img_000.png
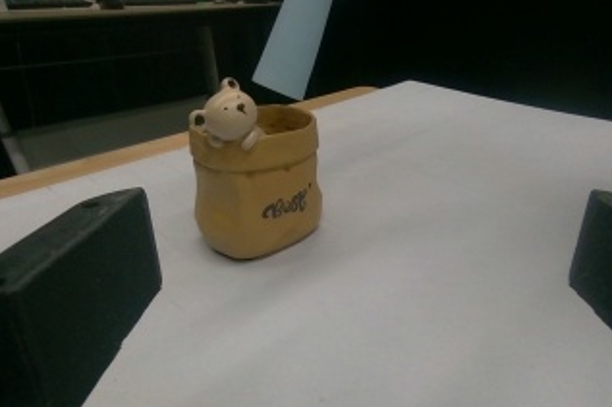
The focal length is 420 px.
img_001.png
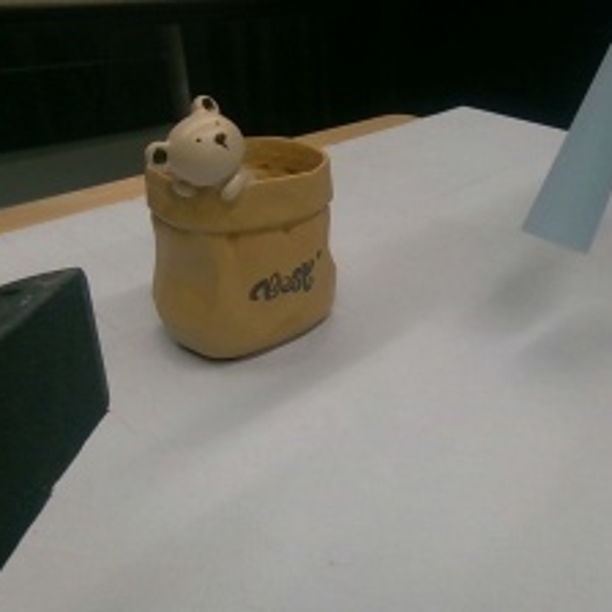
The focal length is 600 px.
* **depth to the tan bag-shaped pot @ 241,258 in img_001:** 23.5 centimetres
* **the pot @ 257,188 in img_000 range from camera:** 24.0 centimetres
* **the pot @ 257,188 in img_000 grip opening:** 7.1 centimetres
